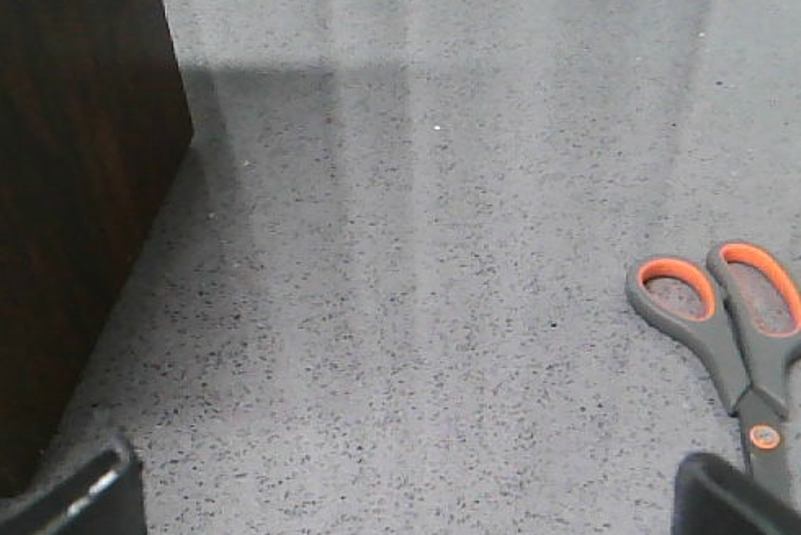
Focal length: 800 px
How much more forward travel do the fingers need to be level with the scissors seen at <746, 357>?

Around 20.7 centimeters

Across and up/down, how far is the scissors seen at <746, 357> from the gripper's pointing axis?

14.0 centimeters right, 7.6 centimeters down

